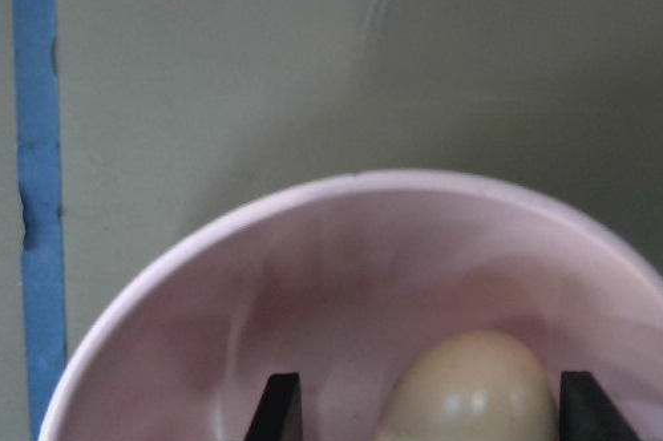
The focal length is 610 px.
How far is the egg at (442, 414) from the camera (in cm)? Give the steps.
Real size ≈ 4.0 cm
Endpoints: (381, 414), (556, 414)
Apparent size = 556 - 381 = 175 px
Distance = focal length · real size / apparent size = 610 · 4.0 / 175 = 13.9 cm
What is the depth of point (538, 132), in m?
0.17
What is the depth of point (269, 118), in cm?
15.5
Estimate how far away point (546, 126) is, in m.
0.17
